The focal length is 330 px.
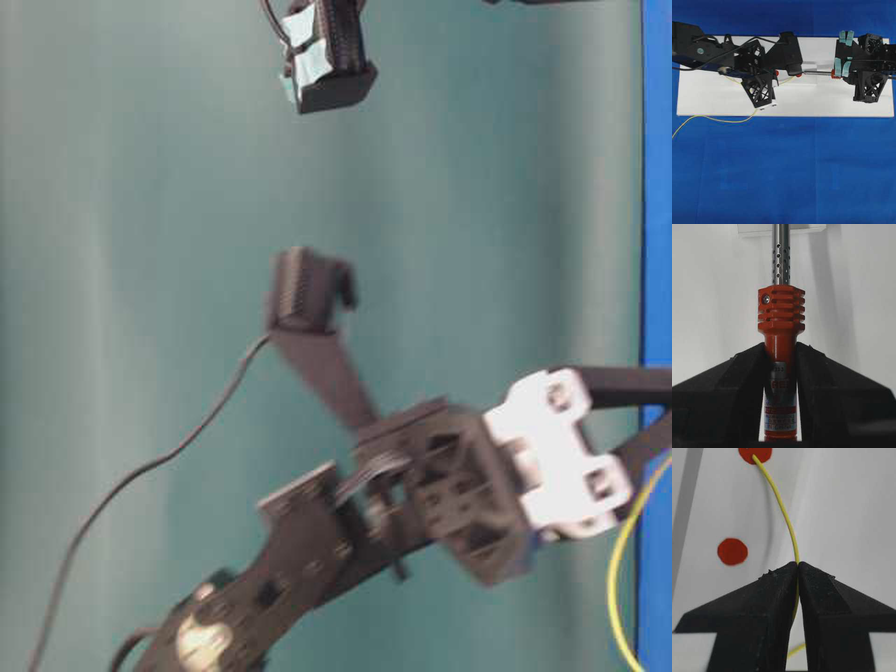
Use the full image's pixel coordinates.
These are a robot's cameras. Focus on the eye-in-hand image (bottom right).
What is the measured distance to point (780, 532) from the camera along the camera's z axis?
0.184m

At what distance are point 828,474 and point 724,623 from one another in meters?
0.147

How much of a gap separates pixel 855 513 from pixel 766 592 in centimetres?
12.3

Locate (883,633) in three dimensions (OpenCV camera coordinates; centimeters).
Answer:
(2.1, 1.6, 7.0)

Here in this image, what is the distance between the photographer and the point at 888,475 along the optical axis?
0.201 meters

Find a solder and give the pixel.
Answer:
(784, 514)

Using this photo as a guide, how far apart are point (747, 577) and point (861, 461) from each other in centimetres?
9.8

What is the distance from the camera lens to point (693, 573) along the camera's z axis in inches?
7.23

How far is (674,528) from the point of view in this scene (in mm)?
190

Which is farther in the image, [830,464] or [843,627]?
[830,464]

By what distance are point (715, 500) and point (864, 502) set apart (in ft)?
0.296

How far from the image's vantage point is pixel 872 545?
206 millimetres

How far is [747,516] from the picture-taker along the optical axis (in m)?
0.180

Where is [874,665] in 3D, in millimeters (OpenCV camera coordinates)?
(17, 20, 63)

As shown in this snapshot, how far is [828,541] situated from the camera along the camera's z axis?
8.02 inches

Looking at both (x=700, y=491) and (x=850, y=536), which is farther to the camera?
(x=850, y=536)

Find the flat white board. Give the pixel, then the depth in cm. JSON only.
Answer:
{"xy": [866, 514], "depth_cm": 20.4}

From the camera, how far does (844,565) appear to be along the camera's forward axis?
206mm

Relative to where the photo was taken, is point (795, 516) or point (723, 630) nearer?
point (723, 630)
